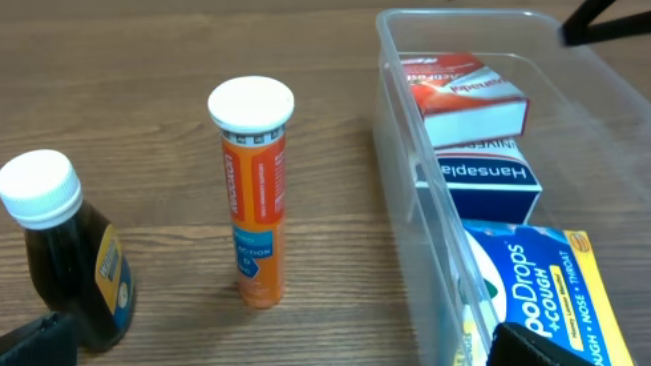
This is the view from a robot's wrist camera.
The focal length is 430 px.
**To drag the container at (618, 165) away from the centre of the photo, which way should it be pulled, left or right?**
right

**Turn this photo upside down. Is the gripper then to the right or left of the dark bottle at (75, 252)?**
left

**Placing a thin print of this photo face up on a lightbox and looking down, which side would the dark bottle at (75, 252) appear on: left or right?**
left

